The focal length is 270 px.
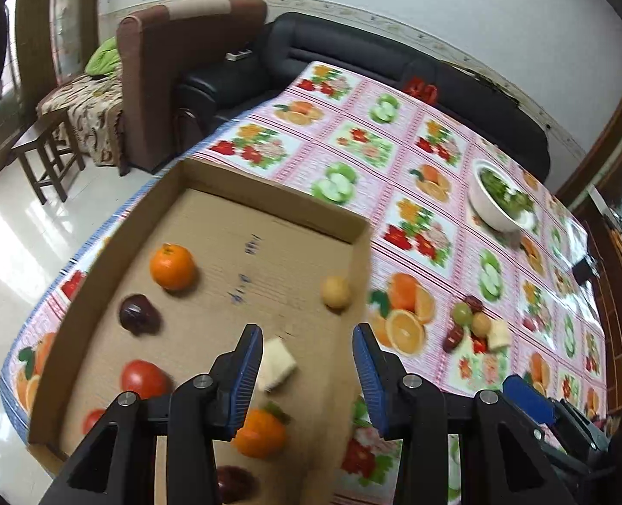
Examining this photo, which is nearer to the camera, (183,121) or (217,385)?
(217,385)

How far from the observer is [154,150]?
3.874 feet

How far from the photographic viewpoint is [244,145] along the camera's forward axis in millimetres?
329

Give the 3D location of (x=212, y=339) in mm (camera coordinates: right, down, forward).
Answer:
(-75, 66, 184)

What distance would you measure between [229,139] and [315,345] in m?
0.288

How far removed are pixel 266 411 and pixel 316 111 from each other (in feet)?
1.453

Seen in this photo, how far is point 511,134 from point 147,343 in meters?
1.719

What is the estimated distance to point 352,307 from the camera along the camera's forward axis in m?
0.215

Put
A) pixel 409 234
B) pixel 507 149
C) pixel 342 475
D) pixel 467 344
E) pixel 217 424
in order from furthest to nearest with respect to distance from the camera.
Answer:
pixel 507 149 → pixel 409 234 → pixel 467 344 → pixel 342 475 → pixel 217 424

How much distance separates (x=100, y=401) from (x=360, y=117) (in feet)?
1.729

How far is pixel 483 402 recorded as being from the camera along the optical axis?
6.0 centimetres

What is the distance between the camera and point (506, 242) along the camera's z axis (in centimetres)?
35.9

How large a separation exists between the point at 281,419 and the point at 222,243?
0.158m

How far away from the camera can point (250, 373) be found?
92 millimetres

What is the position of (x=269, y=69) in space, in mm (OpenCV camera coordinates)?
(-225, -1027, 1224)

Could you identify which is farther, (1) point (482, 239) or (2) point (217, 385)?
(1) point (482, 239)

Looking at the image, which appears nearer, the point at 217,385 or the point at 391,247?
the point at 217,385

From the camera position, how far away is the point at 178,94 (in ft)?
3.343

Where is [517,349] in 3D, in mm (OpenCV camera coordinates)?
(271, 124, 252)

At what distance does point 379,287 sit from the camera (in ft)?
0.845

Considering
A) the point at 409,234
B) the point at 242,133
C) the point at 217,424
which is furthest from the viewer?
the point at 242,133

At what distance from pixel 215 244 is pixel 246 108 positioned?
1125mm

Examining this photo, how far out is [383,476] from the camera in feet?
0.500
